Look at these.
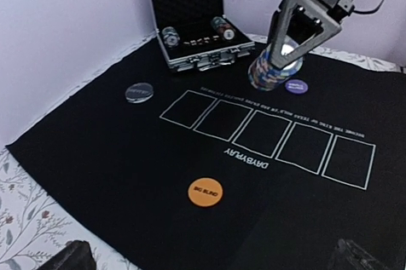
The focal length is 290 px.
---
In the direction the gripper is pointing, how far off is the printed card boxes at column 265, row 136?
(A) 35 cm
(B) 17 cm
A
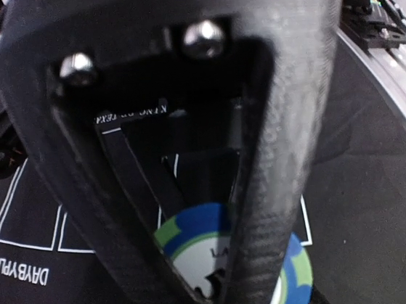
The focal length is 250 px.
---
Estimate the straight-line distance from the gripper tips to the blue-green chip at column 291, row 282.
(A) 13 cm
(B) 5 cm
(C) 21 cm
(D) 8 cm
B
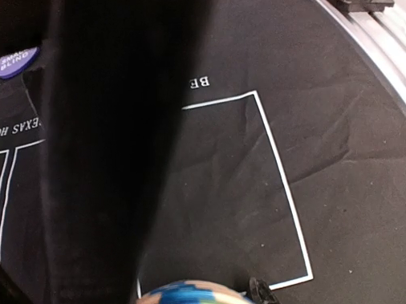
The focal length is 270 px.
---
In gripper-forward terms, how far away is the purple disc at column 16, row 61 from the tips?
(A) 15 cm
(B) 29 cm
A
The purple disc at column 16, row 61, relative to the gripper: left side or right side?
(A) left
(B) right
A
